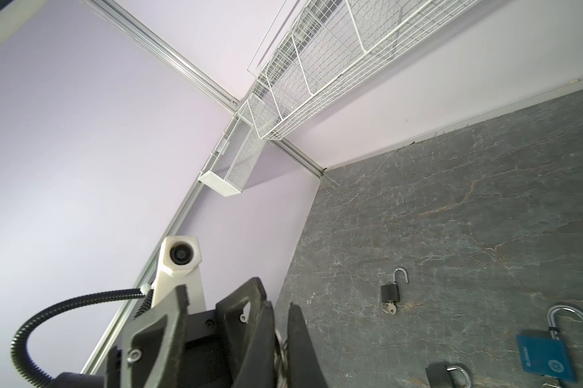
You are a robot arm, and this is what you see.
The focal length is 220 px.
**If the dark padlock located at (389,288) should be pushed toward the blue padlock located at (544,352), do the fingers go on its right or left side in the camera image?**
left

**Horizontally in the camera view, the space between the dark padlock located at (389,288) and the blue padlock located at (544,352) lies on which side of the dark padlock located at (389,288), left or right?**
right

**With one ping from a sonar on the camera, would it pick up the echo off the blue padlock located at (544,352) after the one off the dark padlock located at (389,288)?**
no

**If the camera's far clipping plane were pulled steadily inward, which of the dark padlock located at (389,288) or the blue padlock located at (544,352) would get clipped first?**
the dark padlock

